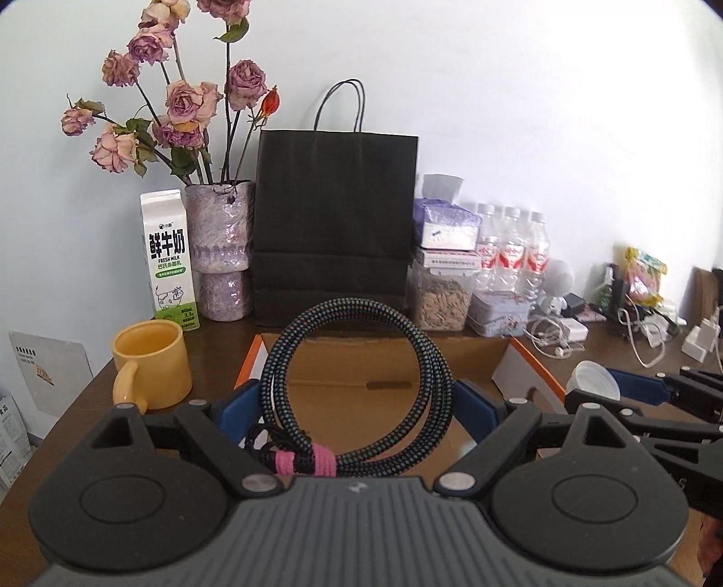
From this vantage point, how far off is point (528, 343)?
55.3 cm.
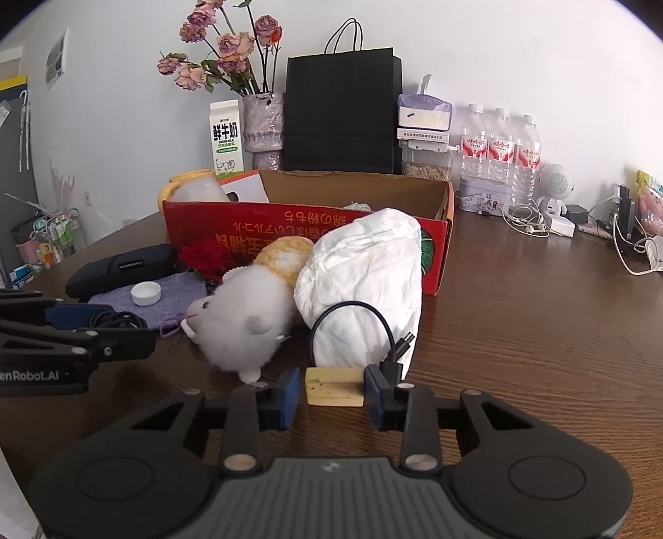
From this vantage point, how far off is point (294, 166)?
66.2 cm.
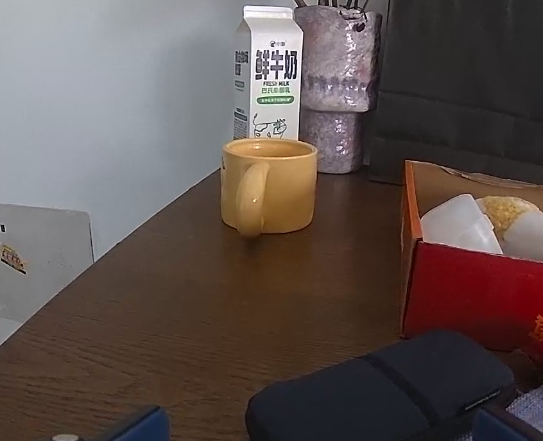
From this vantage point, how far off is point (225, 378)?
26.5 cm.
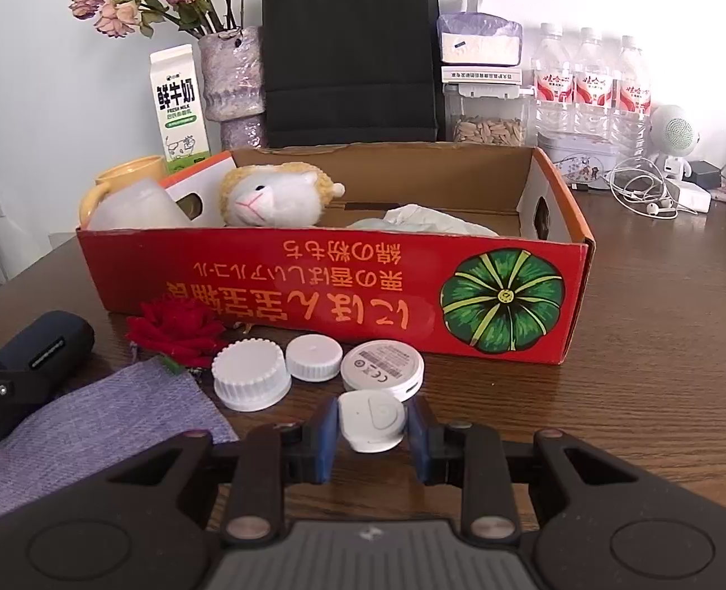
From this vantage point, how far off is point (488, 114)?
48.7 cm.
